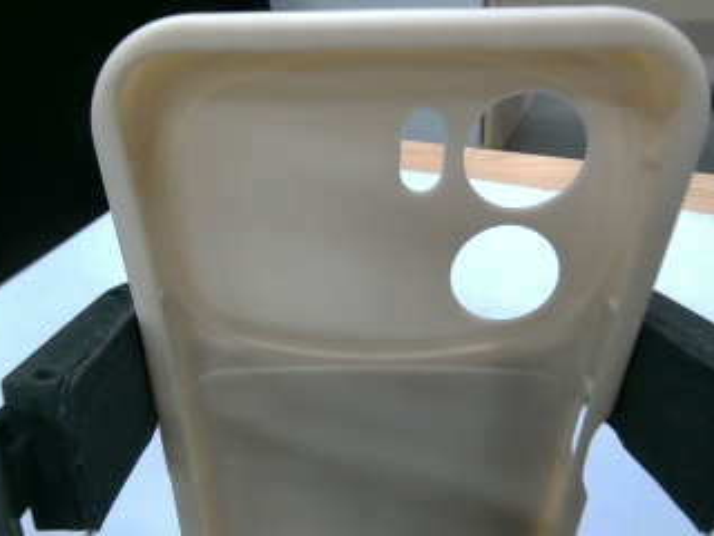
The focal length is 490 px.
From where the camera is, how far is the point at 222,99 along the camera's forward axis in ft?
0.195

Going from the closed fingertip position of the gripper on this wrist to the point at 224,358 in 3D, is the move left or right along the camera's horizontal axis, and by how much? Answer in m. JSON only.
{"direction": "left", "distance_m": 0.024}

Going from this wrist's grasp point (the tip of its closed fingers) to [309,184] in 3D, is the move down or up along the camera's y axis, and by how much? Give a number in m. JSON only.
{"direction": "up", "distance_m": 0.018}

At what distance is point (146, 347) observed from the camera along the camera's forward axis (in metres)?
0.073

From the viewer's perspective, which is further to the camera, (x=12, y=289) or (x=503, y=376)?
(x=12, y=289)

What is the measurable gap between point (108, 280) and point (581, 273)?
417 millimetres

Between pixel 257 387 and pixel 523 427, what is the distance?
4.6cm

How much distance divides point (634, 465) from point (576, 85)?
240 millimetres

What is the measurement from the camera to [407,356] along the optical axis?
0.080 m

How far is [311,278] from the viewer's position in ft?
0.239

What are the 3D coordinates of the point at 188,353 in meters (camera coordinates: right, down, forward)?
(-0.028, 0.014, 0.078)

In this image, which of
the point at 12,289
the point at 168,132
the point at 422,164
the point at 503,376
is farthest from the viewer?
the point at 422,164

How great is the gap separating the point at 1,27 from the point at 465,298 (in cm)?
94.9

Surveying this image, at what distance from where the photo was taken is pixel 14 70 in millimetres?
845

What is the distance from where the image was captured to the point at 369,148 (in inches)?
2.52

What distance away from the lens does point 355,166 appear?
65 mm

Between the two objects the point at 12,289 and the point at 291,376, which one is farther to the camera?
the point at 12,289

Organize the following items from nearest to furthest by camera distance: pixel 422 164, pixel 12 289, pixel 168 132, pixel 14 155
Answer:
pixel 168 132 < pixel 12 289 < pixel 422 164 < pixel 14 155

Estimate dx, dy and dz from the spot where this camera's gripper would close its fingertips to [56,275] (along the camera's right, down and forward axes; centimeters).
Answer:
(-27.5, 0.1, 31.0)

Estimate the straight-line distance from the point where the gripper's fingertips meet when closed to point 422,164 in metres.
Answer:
0.424

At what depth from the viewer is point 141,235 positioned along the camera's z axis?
0.063 m

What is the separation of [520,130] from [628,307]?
190.0cm

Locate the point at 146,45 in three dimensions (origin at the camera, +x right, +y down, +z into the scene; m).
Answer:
(-0.024, -0.025, 0.053)

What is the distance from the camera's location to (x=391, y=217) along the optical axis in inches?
2.70

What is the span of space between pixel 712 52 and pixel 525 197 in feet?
3.653

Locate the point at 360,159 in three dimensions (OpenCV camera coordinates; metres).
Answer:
(0.000, -0.014, 0.064)

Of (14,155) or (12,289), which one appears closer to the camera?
(12,289)
